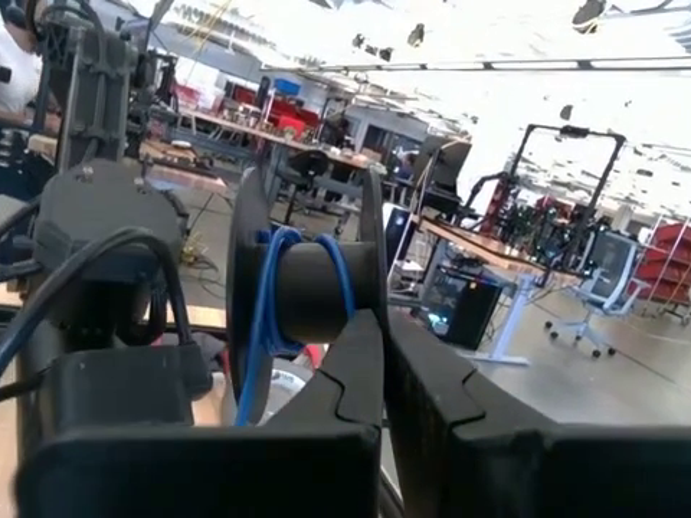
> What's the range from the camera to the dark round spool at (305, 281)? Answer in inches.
It's 4.8 inches away.
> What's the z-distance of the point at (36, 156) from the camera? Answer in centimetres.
Somewhere near 185.5 centimetres.
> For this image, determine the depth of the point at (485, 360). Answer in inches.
It's about 133.8 inches away.
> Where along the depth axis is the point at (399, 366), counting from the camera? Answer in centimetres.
8.2 centimetres, roughly.
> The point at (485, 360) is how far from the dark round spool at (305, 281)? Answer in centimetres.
Roughly 351.2 centimetres.
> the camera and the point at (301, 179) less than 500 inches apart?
Yes.
